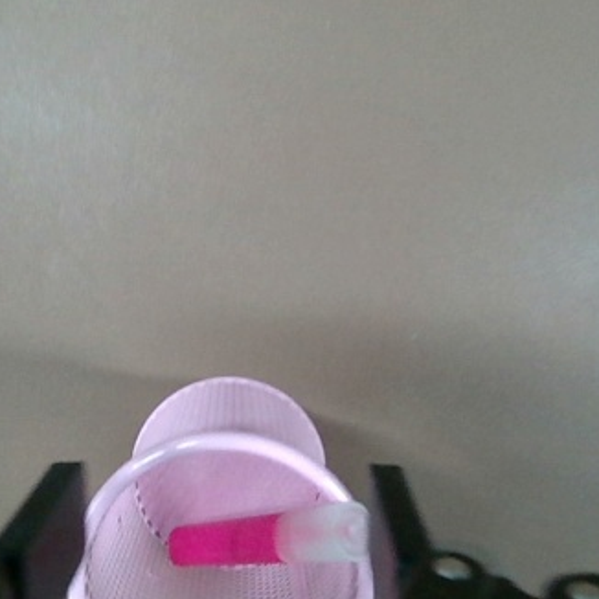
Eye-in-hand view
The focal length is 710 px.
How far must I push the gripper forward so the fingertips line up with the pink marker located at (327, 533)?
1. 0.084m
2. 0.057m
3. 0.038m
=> 3
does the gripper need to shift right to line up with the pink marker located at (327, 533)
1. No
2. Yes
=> 2
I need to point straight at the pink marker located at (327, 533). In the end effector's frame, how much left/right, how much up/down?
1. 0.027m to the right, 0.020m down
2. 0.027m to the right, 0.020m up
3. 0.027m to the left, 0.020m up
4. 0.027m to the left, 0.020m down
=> 1
